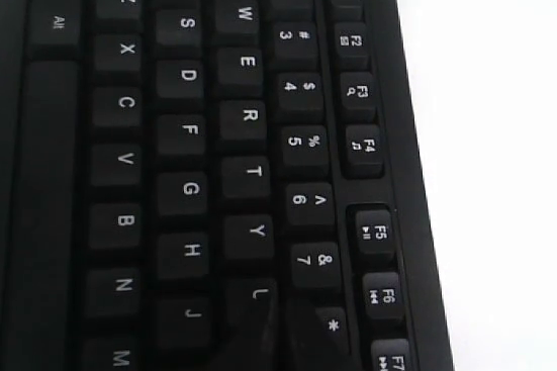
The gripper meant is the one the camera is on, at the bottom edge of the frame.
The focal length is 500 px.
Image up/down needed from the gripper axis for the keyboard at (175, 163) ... up
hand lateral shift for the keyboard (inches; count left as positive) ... 1.2
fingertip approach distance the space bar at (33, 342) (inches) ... 0.5
